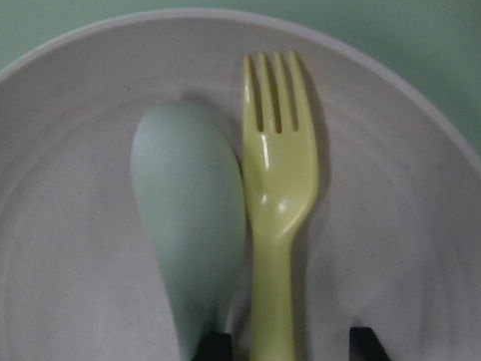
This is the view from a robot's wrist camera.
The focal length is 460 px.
Input: Does the grey-green spoon have a width larger than 7 cm?
Output: no
Input: how long the grey-green spoon in real life
Output: 7.4 cm
Input: How far apart, point to point, are the grey-green spoon at (186, 197) and the fork at (276, 179)?
Output: 2.9 cm
